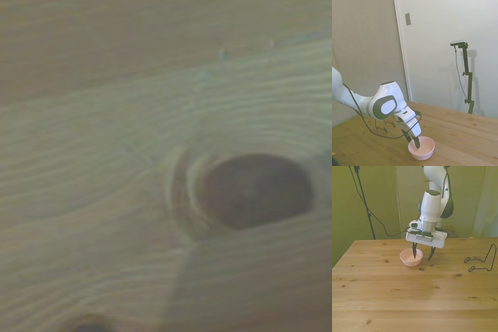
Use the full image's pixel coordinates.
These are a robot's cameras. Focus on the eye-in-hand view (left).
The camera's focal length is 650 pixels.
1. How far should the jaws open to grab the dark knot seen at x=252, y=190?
1.9 cm
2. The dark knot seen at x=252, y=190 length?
3.1 cm
